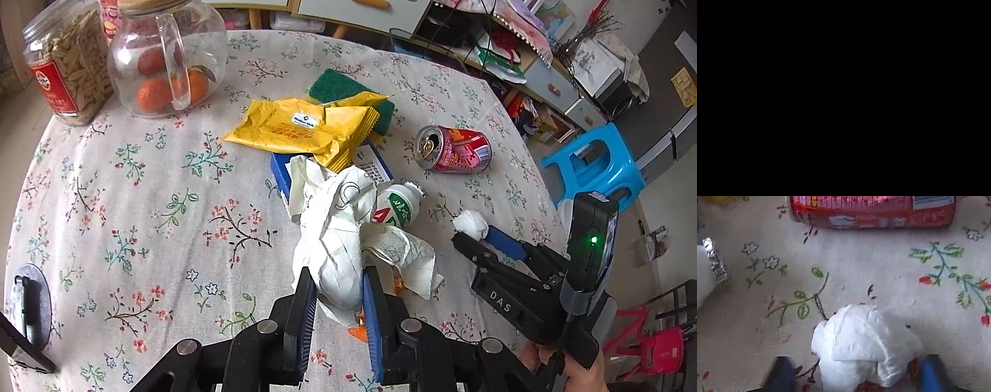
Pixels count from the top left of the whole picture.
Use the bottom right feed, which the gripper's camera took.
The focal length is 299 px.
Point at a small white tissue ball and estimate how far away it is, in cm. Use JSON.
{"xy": [866, 353], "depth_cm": 9.9}
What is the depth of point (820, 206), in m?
0.130
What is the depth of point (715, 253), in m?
0.127
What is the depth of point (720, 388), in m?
0.112
